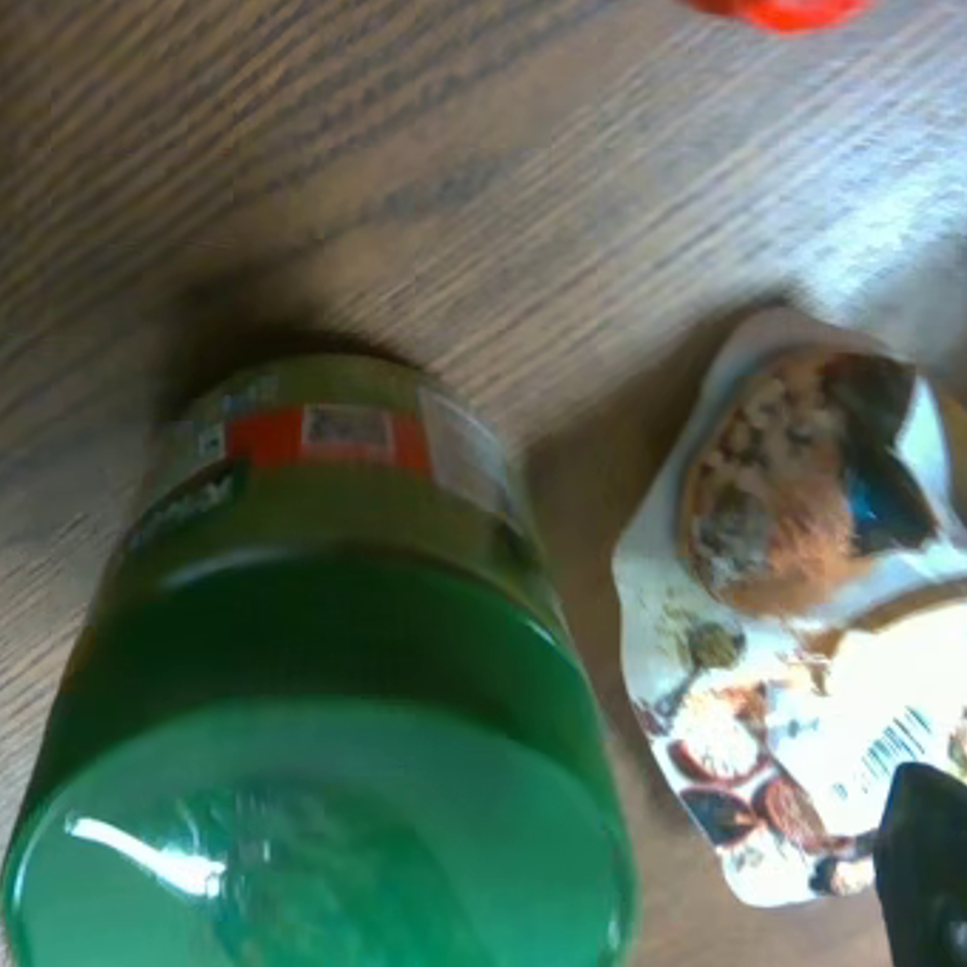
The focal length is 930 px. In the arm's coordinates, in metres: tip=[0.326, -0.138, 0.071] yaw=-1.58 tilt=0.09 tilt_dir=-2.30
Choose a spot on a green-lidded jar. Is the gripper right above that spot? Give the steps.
Green-lidded jar: pixel (322, 817)
Spot straight below the gripper: (405, 813)
Gap right in the image ≈ -0.008 m
Gap up in the image ≈ 0.008 m
Image right, in the arm's axes = (cos(yaw), sin(yaw)) = (cos(-1.58), sin(-1.58)) = (-0.009, -1.000)
Image up, in the arm's axes = (-sin(yaw), cos(yaw)) = (1.000, -0.009)
Move = gap right * image right + gap up * image up = -0.008 * (-0.009, -1.000) + 0.008 * (1.000, -0.009) = (0.008, 0.008) m
Goal = tip + move = (0.326, -0.138) + (0.008, 0.008) = (0.334, -0.130) m
Length of the move = sqrt(0.008^2 + 0.008^2) = 0.011 m
Lined up (within 0.02 m)? 0.011 < 0.02, so yes
